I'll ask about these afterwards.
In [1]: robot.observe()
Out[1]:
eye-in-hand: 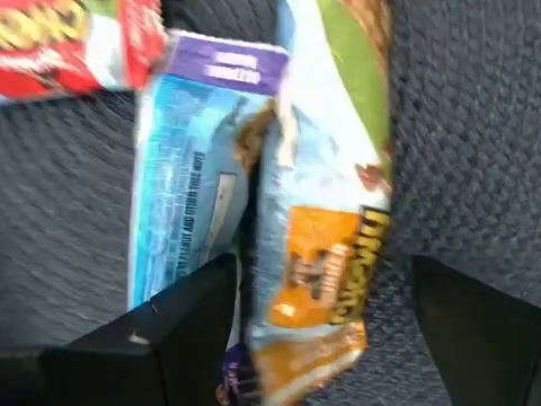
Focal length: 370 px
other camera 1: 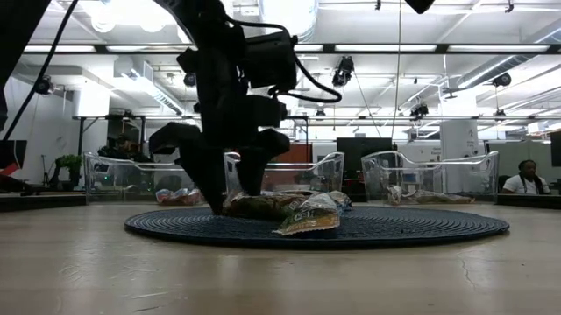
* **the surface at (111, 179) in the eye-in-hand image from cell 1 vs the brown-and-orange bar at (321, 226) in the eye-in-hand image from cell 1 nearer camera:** brown-and-orange bar at (321, 226) in the eye-in-hand image from cell 1
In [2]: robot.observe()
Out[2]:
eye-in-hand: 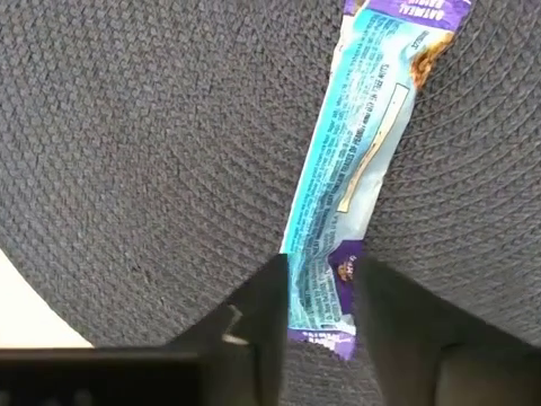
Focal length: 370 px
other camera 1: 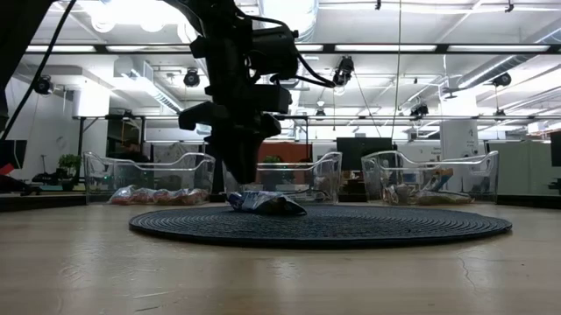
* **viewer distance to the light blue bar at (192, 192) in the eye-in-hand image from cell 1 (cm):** 9
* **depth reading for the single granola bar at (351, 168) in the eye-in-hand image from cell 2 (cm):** 12
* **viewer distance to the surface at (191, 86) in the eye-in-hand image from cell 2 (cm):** 14
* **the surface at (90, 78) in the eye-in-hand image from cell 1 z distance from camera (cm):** 10
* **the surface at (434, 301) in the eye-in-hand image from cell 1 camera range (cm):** 9
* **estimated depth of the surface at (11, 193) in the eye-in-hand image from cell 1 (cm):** 12
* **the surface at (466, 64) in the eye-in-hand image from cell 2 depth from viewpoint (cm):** 13
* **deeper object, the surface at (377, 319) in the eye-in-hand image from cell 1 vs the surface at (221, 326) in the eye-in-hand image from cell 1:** surface at (377, 319) in the eye-in-hand image from cell 1
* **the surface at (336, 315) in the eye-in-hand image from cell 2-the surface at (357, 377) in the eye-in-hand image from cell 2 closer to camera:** surface at (336, 315) in the eye-in-hand image from cell 2
